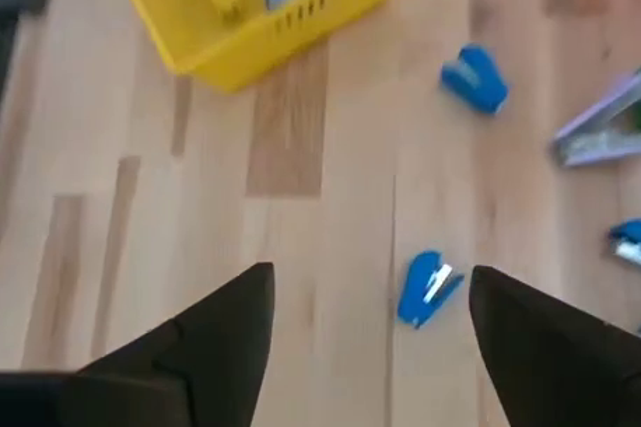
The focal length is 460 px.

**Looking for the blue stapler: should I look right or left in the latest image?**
Right.

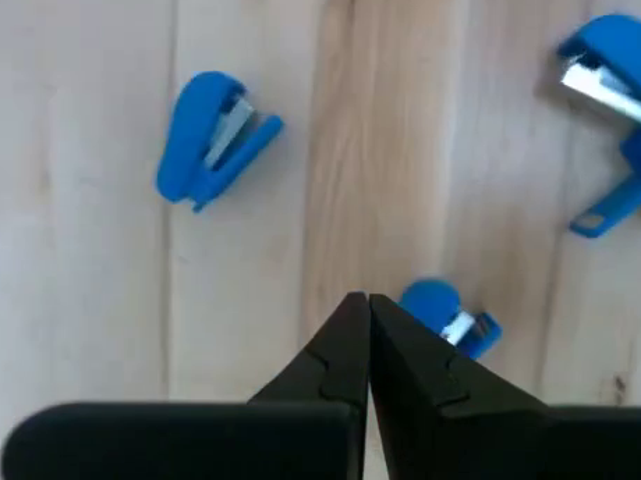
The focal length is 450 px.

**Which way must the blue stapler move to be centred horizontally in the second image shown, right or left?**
Right.

